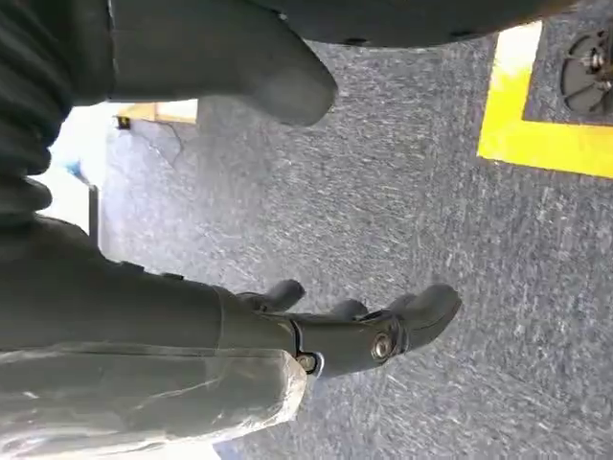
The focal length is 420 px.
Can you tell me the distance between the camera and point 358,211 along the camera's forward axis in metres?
0.775

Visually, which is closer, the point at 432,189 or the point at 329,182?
the point at 432,189

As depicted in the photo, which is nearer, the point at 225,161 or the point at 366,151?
the point at 366,151

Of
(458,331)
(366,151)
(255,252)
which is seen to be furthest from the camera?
(255,252)

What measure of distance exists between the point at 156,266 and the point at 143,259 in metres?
0.165

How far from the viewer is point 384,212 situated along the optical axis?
72.4cm

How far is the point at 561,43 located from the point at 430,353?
0.479 m

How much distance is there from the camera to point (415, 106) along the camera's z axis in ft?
2.157

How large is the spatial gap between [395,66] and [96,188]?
2183 millimetres

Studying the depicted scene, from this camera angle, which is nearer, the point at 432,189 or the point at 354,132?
the point at 432,189

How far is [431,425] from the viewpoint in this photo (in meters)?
0.665

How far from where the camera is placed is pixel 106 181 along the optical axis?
221.5cm

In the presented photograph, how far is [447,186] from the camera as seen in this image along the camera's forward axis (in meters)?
0.616

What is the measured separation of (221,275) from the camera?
1256 millimetres

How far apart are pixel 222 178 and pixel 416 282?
71.9 cm

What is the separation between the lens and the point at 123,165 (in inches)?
77.57

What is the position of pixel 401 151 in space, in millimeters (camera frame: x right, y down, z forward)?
(161, -131, 685)

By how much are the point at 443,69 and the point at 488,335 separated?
0.402m

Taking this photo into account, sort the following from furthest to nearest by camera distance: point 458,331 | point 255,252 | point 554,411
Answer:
point 255,252 → point 458,331 → point 554,411

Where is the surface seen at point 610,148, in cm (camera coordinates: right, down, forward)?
(34.7, -9.4, 44.1)

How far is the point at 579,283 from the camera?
0.474m

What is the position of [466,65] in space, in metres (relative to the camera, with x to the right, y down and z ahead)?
(0.232, -0.238, 0.579)

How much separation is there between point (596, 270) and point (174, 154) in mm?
1334
